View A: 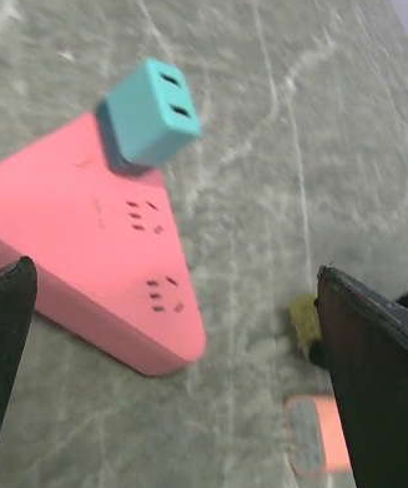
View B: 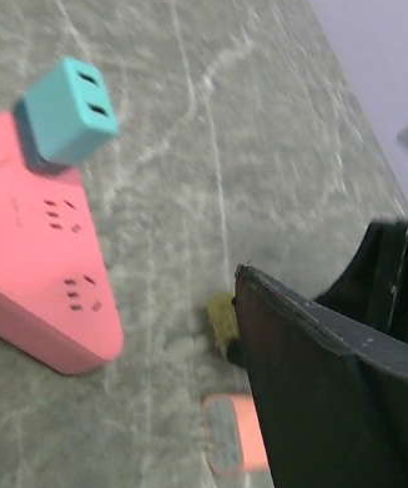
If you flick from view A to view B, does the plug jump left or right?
Left.

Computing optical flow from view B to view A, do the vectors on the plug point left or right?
Right.

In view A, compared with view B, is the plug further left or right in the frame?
Right.

